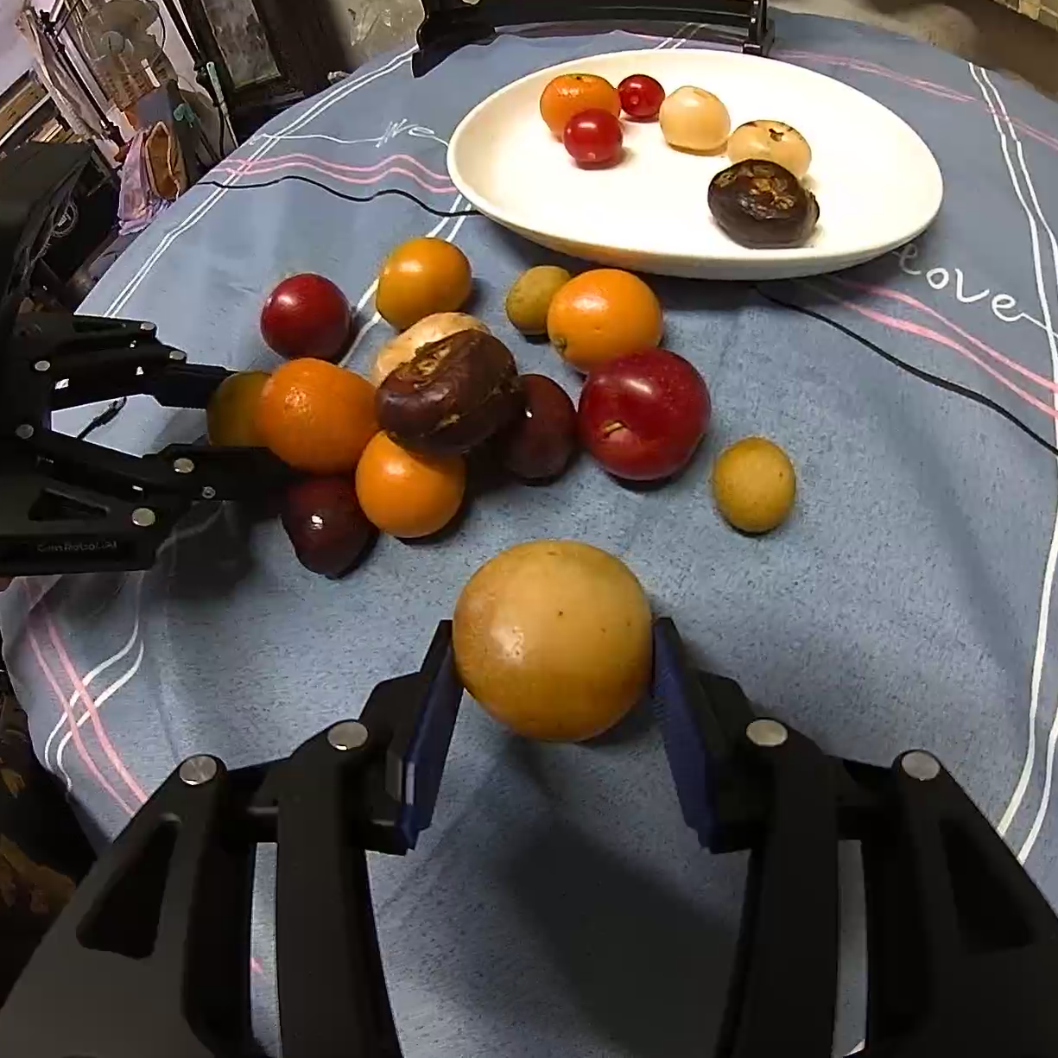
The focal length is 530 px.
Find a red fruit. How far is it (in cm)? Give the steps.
Position in the image: (645, 404)
Edges: (579, 414), (710, 414)
Span in pixels = 710 - 579 = 131 px
True span ≈ 3.8 cm
Depth = focal length · true span / span in pixels = 530 · 3.8 / 131 = 15.4 cm
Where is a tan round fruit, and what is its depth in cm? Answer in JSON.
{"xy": [554, 619], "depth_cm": 10.3}
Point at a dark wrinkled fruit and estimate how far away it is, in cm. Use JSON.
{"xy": [761, 205], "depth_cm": 17.9}
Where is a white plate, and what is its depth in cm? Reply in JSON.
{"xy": [641, 213], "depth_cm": 21.7}
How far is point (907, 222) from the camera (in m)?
0.164
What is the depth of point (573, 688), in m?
0.100
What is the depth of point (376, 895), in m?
0.116
